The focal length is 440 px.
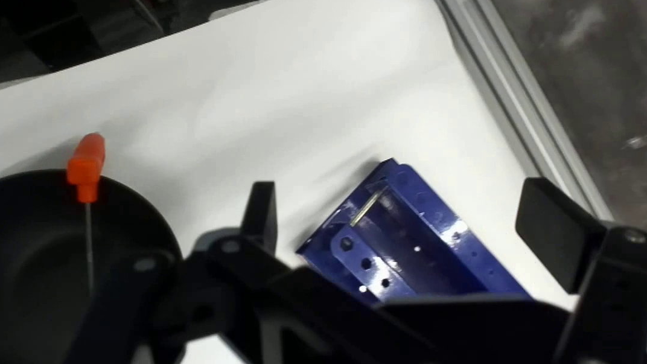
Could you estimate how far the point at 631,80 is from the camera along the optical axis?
0.452 metres

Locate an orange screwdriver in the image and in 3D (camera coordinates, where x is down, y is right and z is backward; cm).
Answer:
(86, 171), at (-0.7, -16.5, -31.4)

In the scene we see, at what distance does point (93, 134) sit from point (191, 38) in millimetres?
131

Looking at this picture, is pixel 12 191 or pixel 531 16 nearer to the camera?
pixel 12 191

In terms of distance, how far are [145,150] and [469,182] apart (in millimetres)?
321

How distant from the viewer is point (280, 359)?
0.092 metres

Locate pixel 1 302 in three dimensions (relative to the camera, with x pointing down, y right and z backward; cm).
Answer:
(9.3, -24.8, -34.7)

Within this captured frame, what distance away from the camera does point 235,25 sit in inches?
17.42

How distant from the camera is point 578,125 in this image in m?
0.523

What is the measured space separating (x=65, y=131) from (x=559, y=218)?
1.324 feet

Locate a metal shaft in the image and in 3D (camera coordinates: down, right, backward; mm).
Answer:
(89,241), at (48, -186, -357)

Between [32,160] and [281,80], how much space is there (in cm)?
23.1

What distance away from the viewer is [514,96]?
474mm

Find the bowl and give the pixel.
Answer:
[30,254]

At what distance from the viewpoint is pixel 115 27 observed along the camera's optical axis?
832mm

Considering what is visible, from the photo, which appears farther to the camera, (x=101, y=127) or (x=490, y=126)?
(x=490, y=126)

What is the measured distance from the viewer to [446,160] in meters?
0.462

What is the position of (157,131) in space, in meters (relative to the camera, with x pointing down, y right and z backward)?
(-0.047, -0.153, -0.413)

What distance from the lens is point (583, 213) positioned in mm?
129

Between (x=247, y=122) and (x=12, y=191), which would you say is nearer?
(x=12, y=191)
